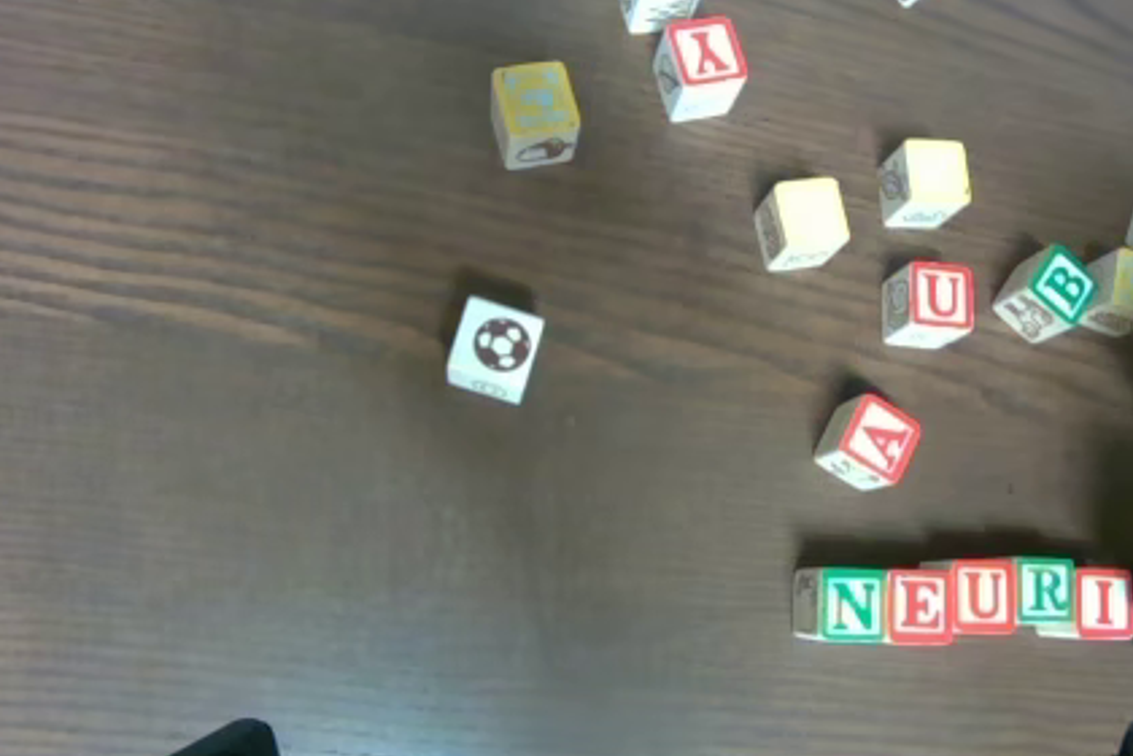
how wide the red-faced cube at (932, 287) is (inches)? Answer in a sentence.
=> It measures about 1.5 inches.
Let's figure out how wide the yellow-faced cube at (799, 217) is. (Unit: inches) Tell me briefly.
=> Approximately 1.5 inches.
